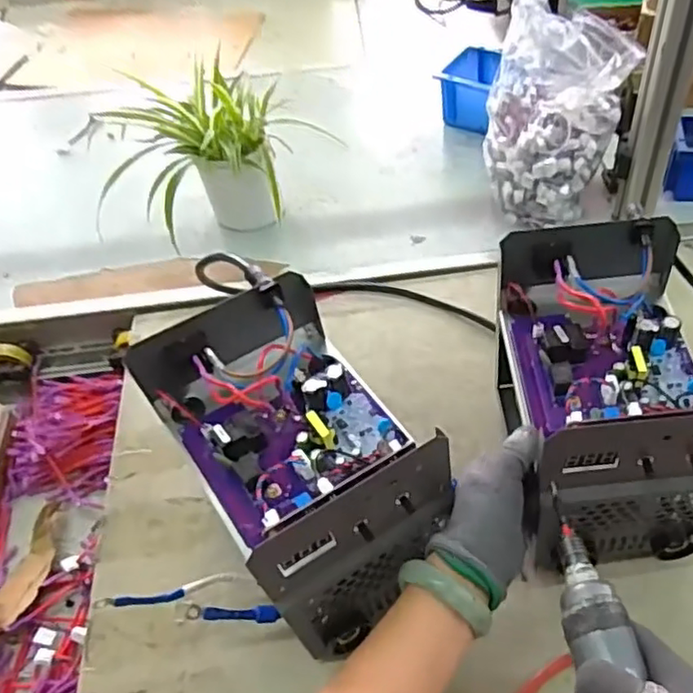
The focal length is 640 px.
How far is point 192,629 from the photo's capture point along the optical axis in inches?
21.73

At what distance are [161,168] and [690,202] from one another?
25.53 inches

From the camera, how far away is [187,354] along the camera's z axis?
0.523 meters

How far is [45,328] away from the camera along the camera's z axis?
2.853 feet

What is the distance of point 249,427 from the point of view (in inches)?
19.24

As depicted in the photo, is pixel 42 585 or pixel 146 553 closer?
pixel 146 553

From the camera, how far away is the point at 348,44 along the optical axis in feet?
4.604

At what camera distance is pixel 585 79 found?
2.509 feet

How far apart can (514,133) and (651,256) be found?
322mm

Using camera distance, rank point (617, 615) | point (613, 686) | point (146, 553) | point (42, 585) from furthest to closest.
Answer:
point (42, 585) → point (146, 553) → point (617, 615) → point (613, 686)

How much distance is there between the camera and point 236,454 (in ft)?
1.598

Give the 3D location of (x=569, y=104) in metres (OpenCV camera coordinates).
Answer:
(0.255, -0.263, 0.747)

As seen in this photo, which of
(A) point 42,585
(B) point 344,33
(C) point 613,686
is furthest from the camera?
(B) point 344,33

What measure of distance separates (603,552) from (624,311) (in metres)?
0.200

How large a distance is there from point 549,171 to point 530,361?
0.329 metres

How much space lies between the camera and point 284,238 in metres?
0.886

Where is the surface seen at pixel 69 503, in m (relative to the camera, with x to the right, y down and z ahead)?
(-0.299, 0.181, 0.755)

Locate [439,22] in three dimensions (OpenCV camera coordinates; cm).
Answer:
(21.2, -65.2, 147.2)

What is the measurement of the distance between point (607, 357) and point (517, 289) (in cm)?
9.3

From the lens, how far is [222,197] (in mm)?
871

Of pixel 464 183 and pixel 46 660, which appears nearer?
pixel 46 660

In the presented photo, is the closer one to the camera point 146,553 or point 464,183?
point 146,553

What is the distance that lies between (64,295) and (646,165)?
708 millimetres
